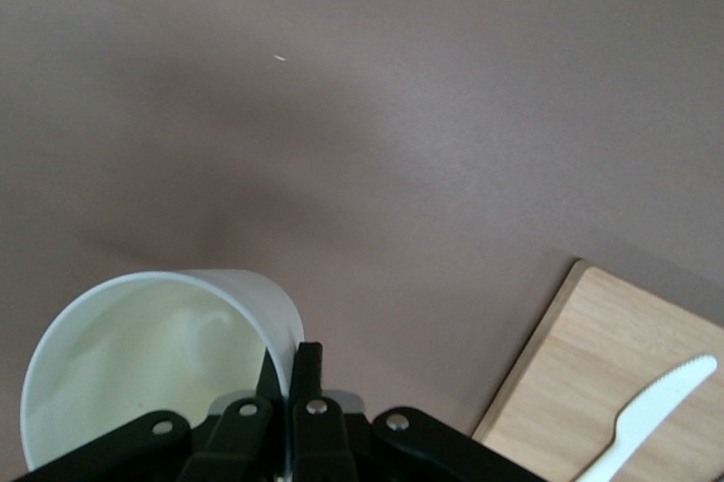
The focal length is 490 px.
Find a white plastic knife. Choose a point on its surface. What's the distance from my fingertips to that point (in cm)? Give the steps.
Where the fingertips would meet: pixel (293, 369), depth ≈ 16.4 cm
White plastic knife: pixel (651, 404), depth ≈ 31.1 cm
Forward = object depth - fingertip depth = 31.1 - 16.4 = 14.7 cm
Right of the fingertips ≈ 22.0 cm
Down from the fingertips ≈ 7.7 cm
Total distance = √(forward² + right² + down²) = √(14.7² + 22.0² + 7.7²) = 27.6 cm
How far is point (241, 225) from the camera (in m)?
0.32
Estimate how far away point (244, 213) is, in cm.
31.9
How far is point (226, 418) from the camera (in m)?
0.11
